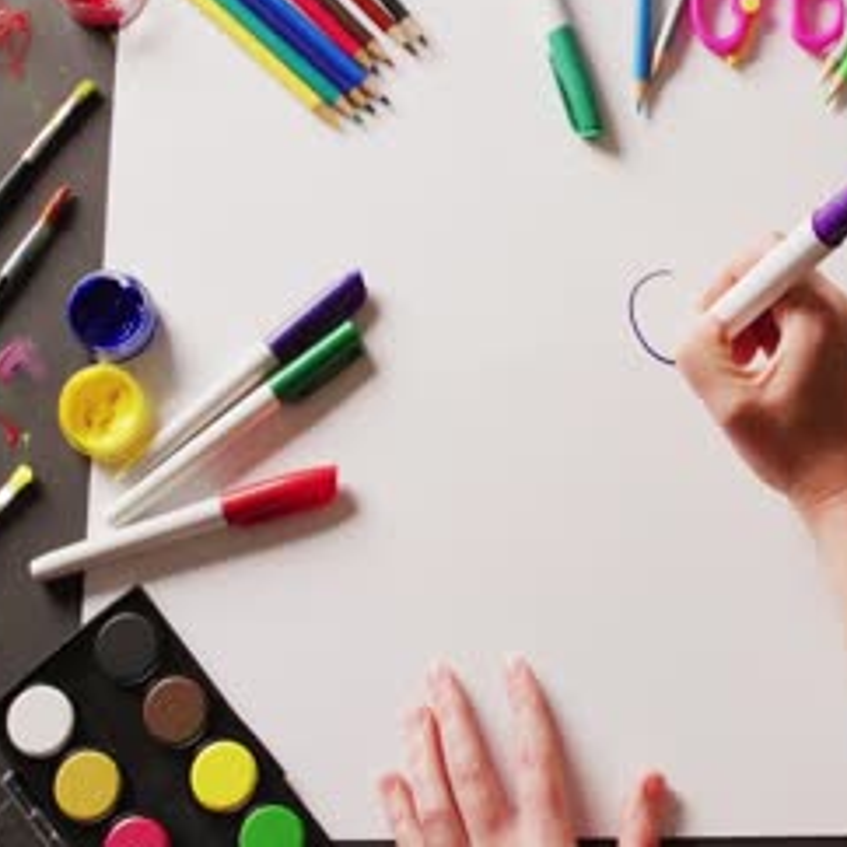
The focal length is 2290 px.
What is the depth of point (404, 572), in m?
1.027
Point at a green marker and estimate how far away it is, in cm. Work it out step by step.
Location: (246, 418)
Opposite edges: (110, 519), (362, 334)
Span in the image = sqrt((362 - 110)^2 + (519 - 334)^2) = 313 px
Real span ≈ 14.2 cm
Depth = focal length * real span / span in the image = 2290 * 14.2 / 313 = 103.9 cm
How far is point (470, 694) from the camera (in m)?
1.017
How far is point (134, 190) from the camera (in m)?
1.064
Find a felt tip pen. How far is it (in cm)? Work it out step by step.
Location: (197, 523)
Opposite edges: (29, 572), (337, 477)
Span in the image = sqrt((337 - 29)^2 + (572 - 477)^2) = 322 px
Real span ≈ 14.4 cm
Depth = focal length * real span / span in the image = 2290 * 14.4 / 322 = 102.4 cm
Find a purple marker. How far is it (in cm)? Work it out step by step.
Location: (257, 365)
Opposite edges: (127, 477), (362, 278)
Span in the image = sqrt((362 - 127)^2 + (477 - 278)^2) = 308 px
Real span ≈ 14.0 cm
Depth = focal length * real span / span in the image = 2290 * 14.0 / 308 = 104.1 cm
